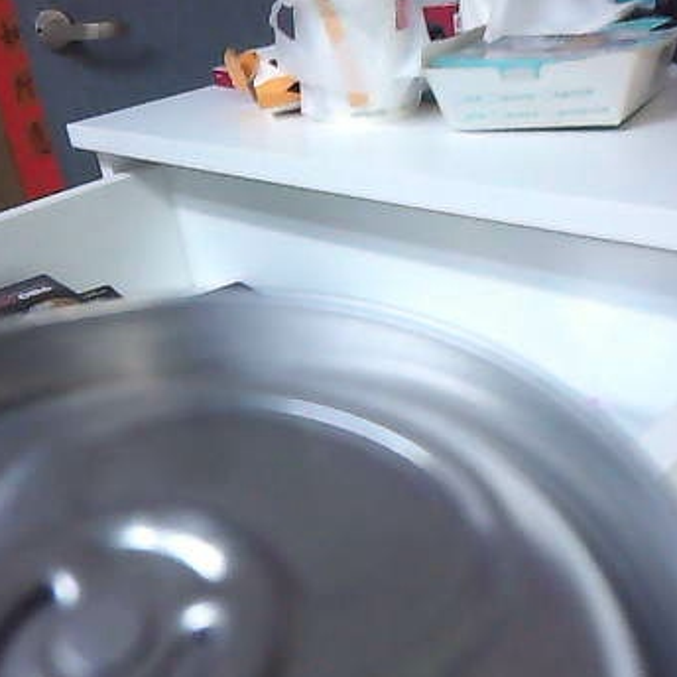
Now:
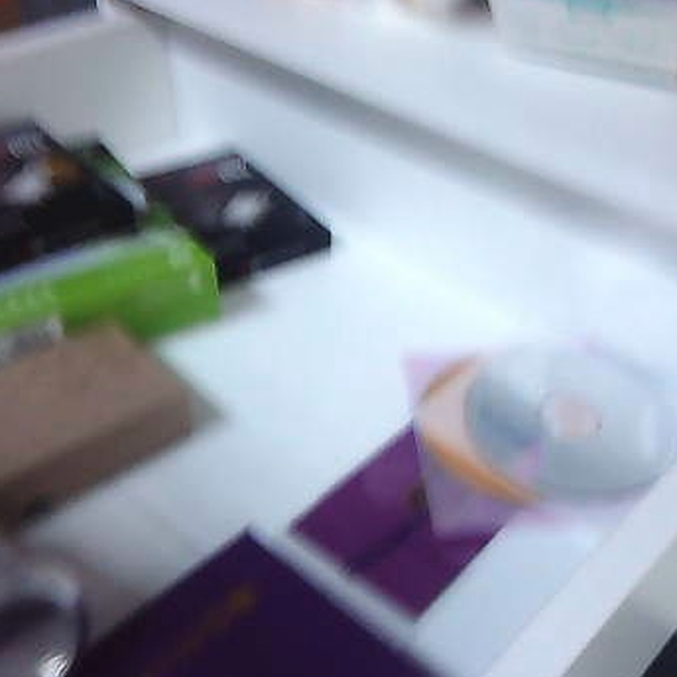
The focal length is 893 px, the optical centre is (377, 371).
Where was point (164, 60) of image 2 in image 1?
[171, 215]
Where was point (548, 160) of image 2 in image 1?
[490, 203]
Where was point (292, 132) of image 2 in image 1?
[282, 250]
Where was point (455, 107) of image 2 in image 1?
[401, 175]
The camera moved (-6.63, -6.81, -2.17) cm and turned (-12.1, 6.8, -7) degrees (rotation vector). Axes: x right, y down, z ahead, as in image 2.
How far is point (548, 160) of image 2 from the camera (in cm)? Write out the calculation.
Match in image 1: (490, 203)
Lens distortion: small
With the camera's turn undone = (490, 203) rotated by (12.1, -6.8, 7) degrees = (420, 9)
Shift in y = 9 − 160 = -151 px
Pixels from centre = 9 − 371 = -362 px
Depth = (focal length × move down − pixels from centre × move ahead) / shift = (893 × (-6.81) − (-362) × (-2.17)) / (-151) = (-6081.33 − 785.54) / (-151) = -6866.87 / (-151) = 45.5 cm
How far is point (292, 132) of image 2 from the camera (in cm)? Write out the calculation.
Match in image 1: (282, 250)
Lens distortion: small
With the camera's turn undone = (282, 250) rotated by (12.1, -6.8, 7) degrees = (193, 26)
Shift in y = 26 − 132 = -106 px
Pixels from centre = 26 − 371 = -345 px
Depth = (focal length × move down − pixels from centre × move ahead) / shift = (893 × (-6.81) − (-345) × (-2.17)) / (-106) = (-6081.33 − 748.65) / (-106) = -6829.98 / (-106) = 64.4 cm
